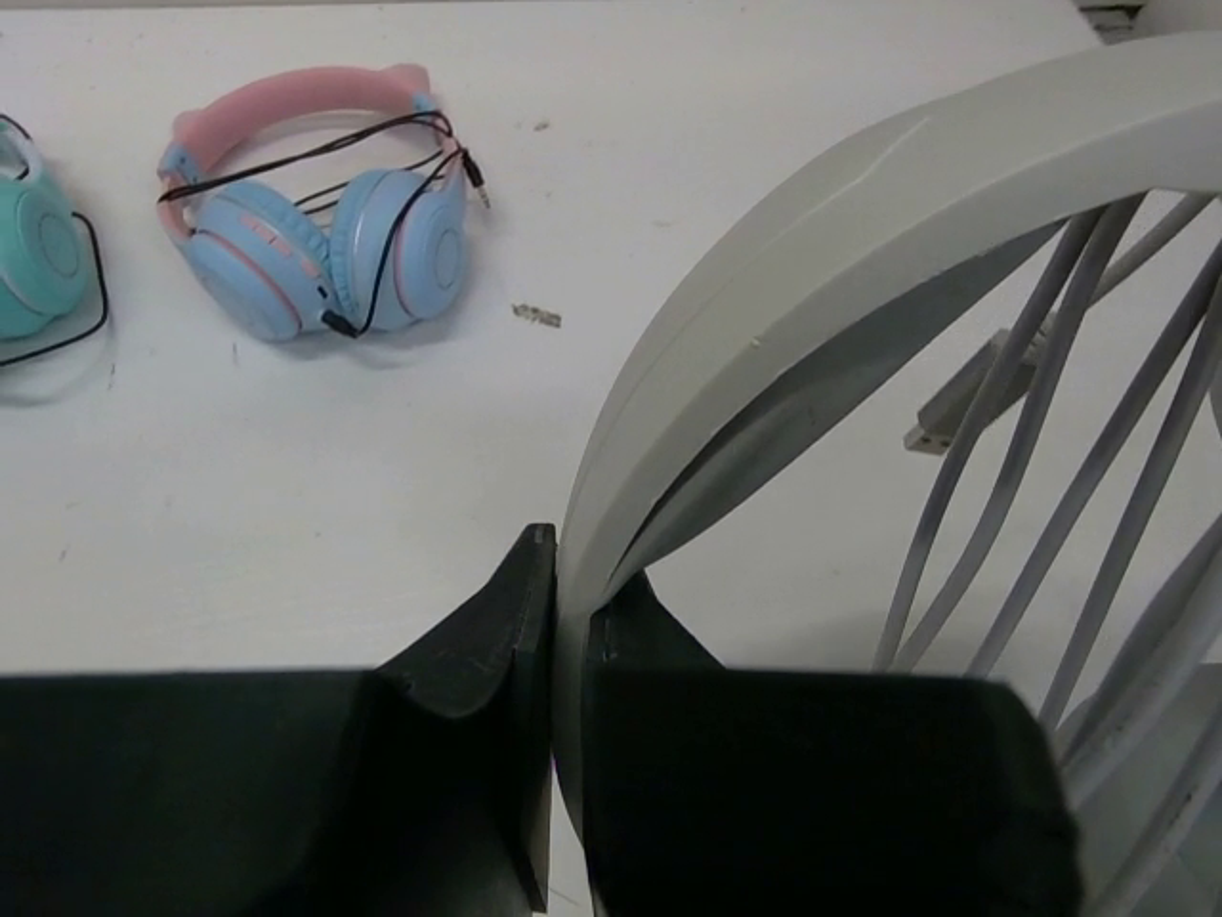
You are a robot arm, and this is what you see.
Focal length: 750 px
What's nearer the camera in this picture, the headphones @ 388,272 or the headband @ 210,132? The headphones.
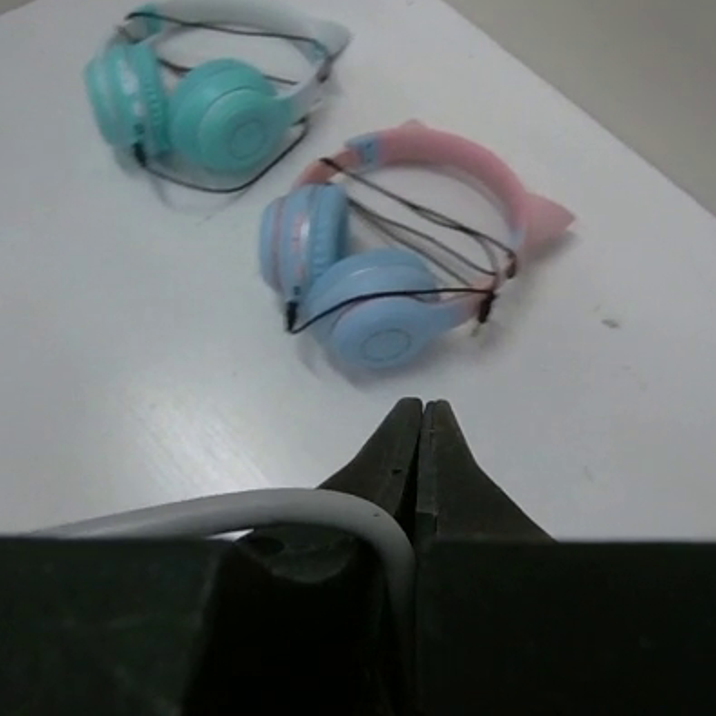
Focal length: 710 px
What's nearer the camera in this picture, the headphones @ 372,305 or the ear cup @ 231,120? The headphones.
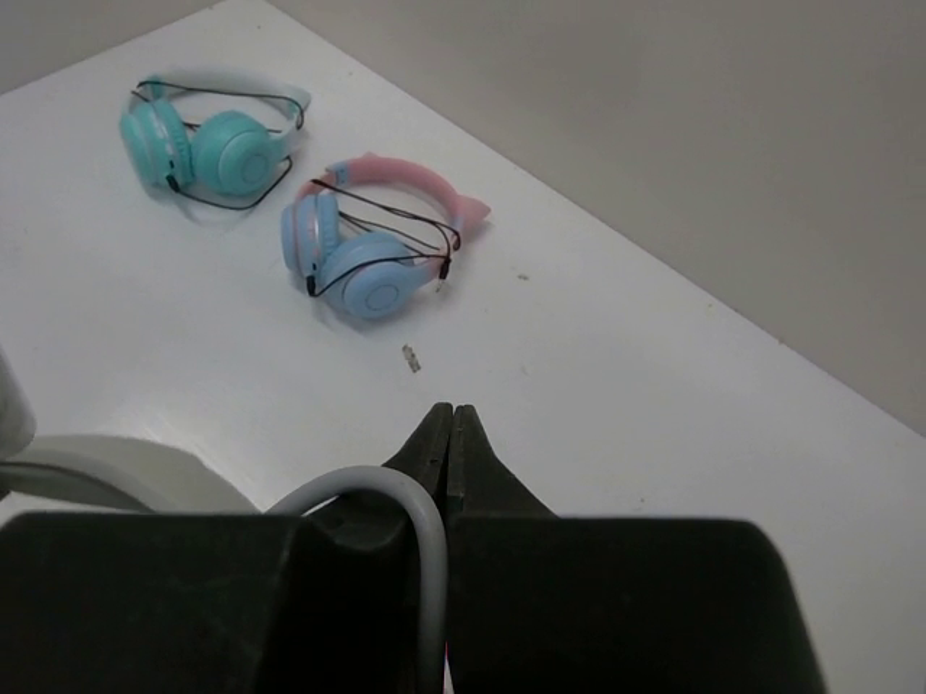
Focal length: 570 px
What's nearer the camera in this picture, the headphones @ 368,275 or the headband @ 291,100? The headphones.
